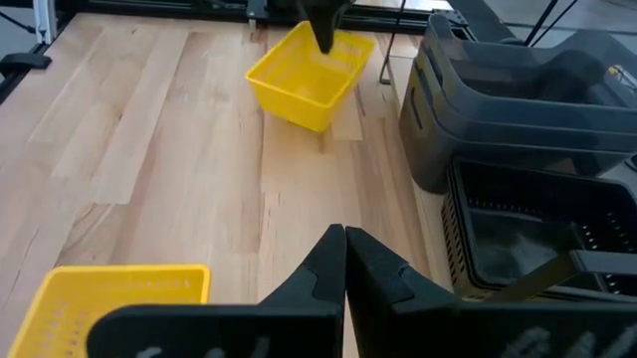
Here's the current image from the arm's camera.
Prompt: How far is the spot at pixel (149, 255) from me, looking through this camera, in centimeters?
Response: Maybe 30.8 centimeters.

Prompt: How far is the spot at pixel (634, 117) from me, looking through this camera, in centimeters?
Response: Maybe 25.4 centimeters.

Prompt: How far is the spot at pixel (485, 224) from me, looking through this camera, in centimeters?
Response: Maybe 31.7 centimeters.

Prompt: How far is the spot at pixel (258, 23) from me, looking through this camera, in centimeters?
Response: Maybe 59.9 centimeters.

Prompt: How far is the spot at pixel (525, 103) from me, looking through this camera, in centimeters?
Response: Maybe 24.3 centimeters.

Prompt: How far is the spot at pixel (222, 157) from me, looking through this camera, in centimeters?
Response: Maybe 39.4 centimeters.

